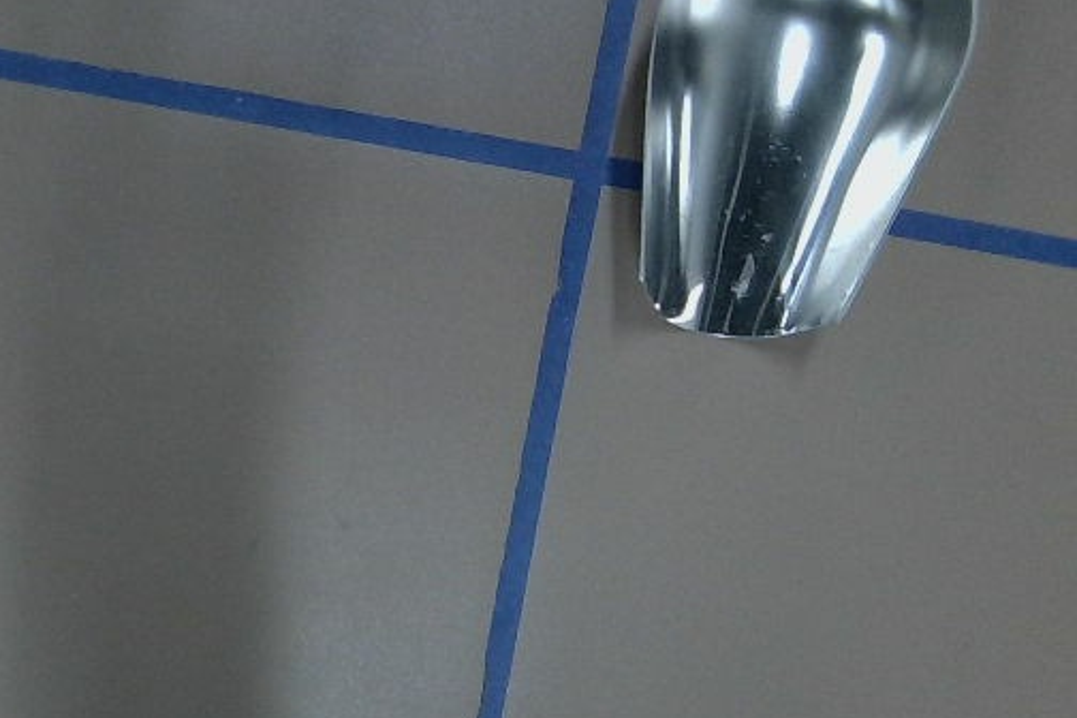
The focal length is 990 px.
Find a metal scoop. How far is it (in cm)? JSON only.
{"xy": [802, 101], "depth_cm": 31.2}
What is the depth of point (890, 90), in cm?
30.8
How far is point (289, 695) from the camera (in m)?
0.351
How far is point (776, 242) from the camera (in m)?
0.321
